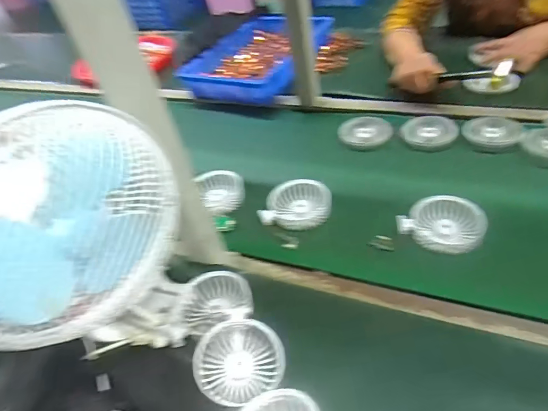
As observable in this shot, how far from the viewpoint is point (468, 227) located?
0.53 m

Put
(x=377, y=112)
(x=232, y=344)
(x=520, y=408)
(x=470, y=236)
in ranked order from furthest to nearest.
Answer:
(x=377, y=112) > (x=470, y=236) > (x=232, y=344) > (x=520, y=408)

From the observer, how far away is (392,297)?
0.49m

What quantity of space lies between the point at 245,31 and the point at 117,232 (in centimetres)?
79.6

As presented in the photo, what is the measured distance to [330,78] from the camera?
126.8cm

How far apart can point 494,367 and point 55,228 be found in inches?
17.51

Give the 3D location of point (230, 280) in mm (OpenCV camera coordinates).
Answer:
(-58, 100, 532)

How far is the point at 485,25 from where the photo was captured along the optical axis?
93.0 centimetres

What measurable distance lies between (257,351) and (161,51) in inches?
39.36

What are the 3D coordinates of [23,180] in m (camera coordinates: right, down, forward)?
(-0.214, -0.021, 0.351)

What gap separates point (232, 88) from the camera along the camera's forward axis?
2.821 ft

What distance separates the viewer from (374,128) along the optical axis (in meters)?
0.73

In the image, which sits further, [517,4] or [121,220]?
[517,4]

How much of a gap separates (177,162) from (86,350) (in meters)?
0.26

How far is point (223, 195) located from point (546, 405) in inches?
19.75

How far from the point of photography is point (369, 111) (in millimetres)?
797

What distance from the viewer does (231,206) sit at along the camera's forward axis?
2.129ft

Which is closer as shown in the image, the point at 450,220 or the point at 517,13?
the point at 450,220

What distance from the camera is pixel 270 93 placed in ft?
2.80

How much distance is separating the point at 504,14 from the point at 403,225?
0.68m

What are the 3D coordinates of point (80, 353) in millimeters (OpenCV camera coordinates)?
(-233, 180, 492)

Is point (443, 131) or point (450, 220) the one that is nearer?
point (450, 220)

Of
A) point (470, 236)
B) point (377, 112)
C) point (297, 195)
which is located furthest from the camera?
point (377, 112)
